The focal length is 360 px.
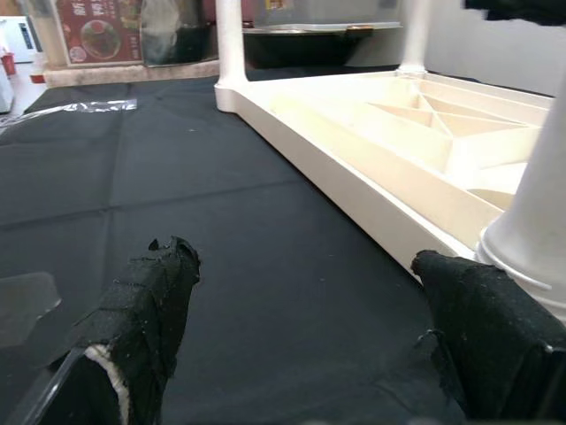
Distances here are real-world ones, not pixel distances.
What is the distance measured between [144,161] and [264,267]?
0.687ft

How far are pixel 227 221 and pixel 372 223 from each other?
10.1 cm

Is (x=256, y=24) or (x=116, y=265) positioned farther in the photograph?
(x=256, y=24)

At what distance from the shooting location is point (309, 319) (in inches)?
6.99

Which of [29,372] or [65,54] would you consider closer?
[29,372]

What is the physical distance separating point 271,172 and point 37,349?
220mm

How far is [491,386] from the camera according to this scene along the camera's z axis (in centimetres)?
6.9

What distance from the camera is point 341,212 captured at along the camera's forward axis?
26.9 centimetres

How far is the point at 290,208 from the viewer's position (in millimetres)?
274

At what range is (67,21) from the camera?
2.742 feet

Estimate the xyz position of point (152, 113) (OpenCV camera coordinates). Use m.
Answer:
(-0.189, -0.139, 0.508)

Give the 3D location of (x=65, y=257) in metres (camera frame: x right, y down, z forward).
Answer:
(-0.138, 0.028, 0.224)

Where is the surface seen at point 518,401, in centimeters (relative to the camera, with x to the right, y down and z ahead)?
(4.0, 3.2, 6.2)

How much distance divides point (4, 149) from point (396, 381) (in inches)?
17.40

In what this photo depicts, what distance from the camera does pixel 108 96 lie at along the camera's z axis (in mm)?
606

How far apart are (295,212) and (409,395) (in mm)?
152

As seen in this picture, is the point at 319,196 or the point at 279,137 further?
the point at 279,137

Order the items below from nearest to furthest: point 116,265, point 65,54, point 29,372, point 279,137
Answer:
point 29,372, point 116,265, point 279,137, point 65,54

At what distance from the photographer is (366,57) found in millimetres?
847

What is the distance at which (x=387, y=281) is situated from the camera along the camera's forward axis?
201 mm

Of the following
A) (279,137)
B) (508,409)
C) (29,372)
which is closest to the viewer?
(508,409)

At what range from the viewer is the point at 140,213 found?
0.269m

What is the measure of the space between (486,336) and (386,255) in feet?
0.499
